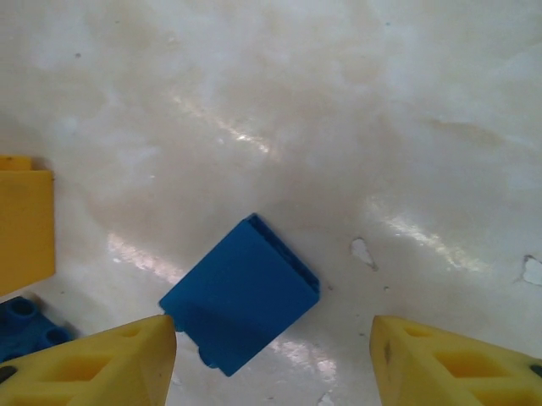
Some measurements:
For 'the gripper does not have the orange brick at x=24, y=220 on its ___ side' to be inaccurate in the camera view, which word goes in the blank, left or right? Answer in JSON.
Answer: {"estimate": "left"}
Want the studded blue brick at x=25, y=326 farther from the image centre? Push it from which side, left or right? Answer in JSON.
Answer: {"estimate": "right"}
Starting at the middle of the photo, does the path to the studded blue brick at x=25, y=326 head towards or away from the left border? Answer in JSON.
Answer: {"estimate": "towards"}
